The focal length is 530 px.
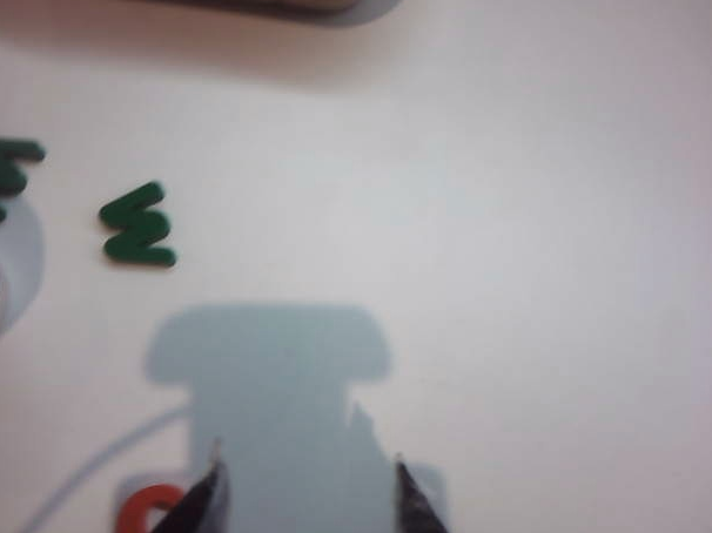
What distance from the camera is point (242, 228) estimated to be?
0.682 feet

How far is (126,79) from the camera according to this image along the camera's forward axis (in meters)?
0.219

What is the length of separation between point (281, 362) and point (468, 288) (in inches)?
3.08

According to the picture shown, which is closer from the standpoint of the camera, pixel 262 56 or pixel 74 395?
pixel 74 395

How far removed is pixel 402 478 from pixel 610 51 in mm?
215

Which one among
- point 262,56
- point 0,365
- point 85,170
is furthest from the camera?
point 262,56

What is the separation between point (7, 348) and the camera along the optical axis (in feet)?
0.610

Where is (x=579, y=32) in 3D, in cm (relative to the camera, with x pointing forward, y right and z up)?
(25.4, 10.6, 11.1)

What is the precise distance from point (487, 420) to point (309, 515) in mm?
71

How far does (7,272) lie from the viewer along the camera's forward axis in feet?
0.633

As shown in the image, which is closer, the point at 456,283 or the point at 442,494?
the point at 442,494

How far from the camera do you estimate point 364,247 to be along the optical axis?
0.211 m

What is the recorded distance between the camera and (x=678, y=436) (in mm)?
205

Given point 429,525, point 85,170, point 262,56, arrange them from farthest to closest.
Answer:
point 262,56 > point 85,170 > point 429,525

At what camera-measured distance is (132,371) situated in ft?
0.619

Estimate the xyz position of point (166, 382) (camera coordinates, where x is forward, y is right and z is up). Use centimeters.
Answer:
(18.9, -6.7, -4.1)

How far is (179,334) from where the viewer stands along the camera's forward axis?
194 mm

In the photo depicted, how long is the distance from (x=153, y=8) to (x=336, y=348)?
6.49 inches

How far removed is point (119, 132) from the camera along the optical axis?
0.213m

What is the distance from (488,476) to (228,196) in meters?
0.143

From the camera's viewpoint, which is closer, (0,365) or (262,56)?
(0,365)

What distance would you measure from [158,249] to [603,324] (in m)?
0.175

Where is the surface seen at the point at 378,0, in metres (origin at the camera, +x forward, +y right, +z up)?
(0.245, 0.011, 0.122)
